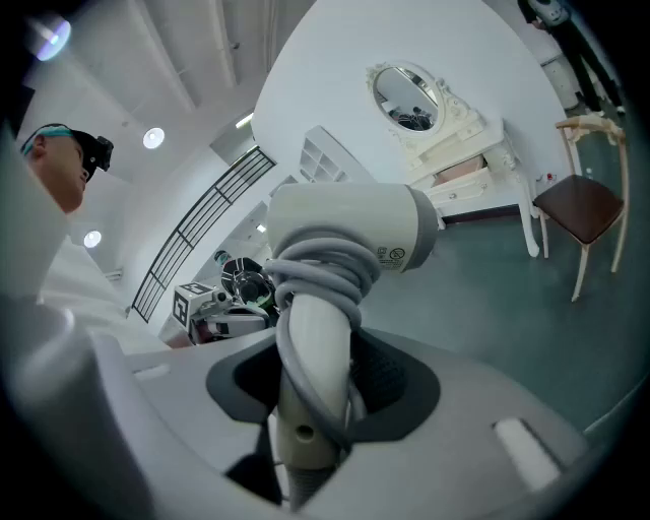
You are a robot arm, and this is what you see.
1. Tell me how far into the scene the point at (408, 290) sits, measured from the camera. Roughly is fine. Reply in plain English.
The point at (408, 290) is at a depth of 4 feet.
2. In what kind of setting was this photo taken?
An indoor room with white walls
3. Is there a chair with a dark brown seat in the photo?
Yes, a chair with a dark brown seat stands on the right side.
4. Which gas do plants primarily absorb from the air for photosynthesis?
Carbon dioxide
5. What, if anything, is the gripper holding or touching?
The gripper appears to be touching a white, hair-dryer-like device with a grey cord wound around it.
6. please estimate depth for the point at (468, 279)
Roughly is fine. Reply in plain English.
Looking through the camera, the point at (468, 279) is about 3 feet away.
